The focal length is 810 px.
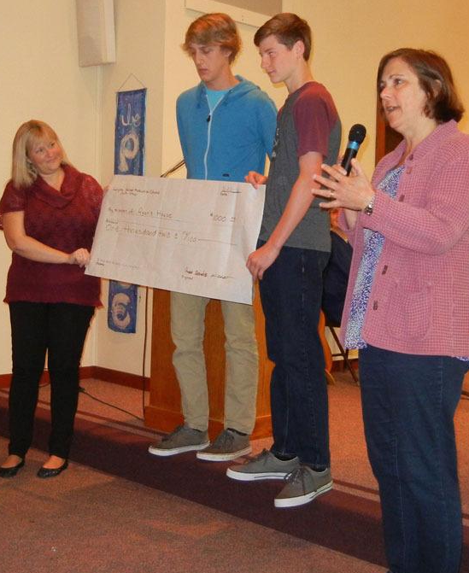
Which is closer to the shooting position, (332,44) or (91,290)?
(91,290)

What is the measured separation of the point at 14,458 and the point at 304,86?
203 centimetres

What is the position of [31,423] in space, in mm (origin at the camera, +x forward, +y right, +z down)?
(3556, -895, 602)

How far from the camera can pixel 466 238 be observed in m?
1.97

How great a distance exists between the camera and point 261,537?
2.84 meters

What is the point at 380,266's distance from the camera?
6.69ft

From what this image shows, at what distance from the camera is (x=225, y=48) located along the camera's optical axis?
305 cm

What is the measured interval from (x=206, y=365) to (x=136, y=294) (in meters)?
1.45

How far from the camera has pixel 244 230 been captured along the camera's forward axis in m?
2.86

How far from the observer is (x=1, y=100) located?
4845mm

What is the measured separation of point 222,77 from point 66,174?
0.85m

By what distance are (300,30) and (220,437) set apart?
61.9 inches

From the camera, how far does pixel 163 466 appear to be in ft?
10.9

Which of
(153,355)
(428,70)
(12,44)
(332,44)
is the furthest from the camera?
(332,44)

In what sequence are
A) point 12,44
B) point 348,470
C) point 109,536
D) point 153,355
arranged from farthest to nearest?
point 12,44 > point 153,355 > point 348,470 > point 109,536

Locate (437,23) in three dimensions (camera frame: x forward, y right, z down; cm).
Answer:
(666, 168, -217)

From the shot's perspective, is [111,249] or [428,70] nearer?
[428,70]

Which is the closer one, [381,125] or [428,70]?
[428,70]

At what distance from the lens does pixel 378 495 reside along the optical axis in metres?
2.95

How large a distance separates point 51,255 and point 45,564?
1.28m

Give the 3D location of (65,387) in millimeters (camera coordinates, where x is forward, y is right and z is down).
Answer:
(3463, -725, 432)

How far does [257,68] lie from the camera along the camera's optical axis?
5.30 m

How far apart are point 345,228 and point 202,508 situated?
4.59 ft
